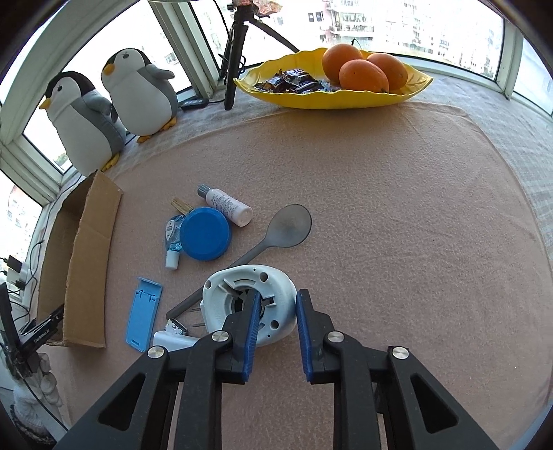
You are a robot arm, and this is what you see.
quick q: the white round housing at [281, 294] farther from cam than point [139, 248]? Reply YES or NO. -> NO
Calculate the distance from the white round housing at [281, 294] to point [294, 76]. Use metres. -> My estimate is 0.312 metres.
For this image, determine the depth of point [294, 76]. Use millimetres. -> Roughly 254 millimetres from the viewpoint.
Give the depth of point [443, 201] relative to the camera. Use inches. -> 6.5 inches, roughly.
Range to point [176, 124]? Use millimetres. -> It's roughly 341 millimetres from the lens.
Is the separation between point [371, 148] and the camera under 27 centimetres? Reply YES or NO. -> YES
